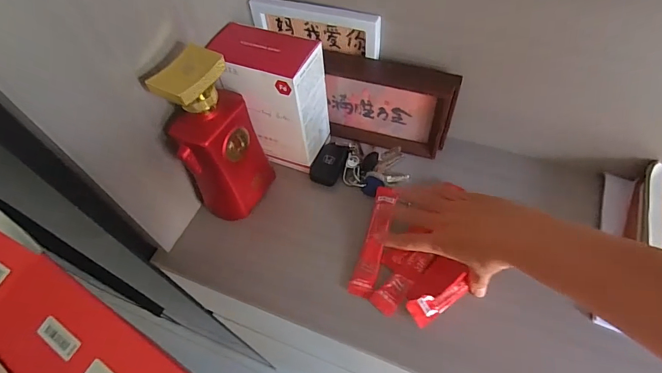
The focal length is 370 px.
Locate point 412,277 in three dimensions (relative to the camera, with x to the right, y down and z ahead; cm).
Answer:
(9.5, 10.6, 43.2)

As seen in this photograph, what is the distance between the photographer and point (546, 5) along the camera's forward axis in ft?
2.296

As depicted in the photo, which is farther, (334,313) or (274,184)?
(274,184)

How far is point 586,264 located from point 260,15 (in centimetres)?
46.1

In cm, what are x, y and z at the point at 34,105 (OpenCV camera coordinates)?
(-21.5, -5.8, 27.5)

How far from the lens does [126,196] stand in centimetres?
38.8

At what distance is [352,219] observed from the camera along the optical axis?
0.492 m

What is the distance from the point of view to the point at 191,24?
16.10 inches

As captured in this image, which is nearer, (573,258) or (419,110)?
(573,258)

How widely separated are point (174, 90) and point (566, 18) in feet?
2.324

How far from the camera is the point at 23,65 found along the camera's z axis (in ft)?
0.859

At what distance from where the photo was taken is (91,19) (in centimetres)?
30.3

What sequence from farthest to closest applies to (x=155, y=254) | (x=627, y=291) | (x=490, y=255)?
(x=155, y=254) > (x=490, y=255) > (x=627, y=291)

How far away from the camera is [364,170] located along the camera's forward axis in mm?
525

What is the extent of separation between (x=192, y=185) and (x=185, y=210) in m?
0.034

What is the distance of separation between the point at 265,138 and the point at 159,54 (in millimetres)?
164

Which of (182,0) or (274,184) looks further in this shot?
(274,184)

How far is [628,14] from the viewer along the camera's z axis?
622 mm

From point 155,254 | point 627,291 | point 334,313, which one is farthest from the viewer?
point 155,254

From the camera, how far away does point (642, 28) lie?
0.609 meters

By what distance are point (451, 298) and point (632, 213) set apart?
255mm

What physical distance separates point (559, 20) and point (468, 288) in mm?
575

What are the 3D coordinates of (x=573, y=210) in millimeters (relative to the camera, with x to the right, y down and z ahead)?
(327, 33, 491)
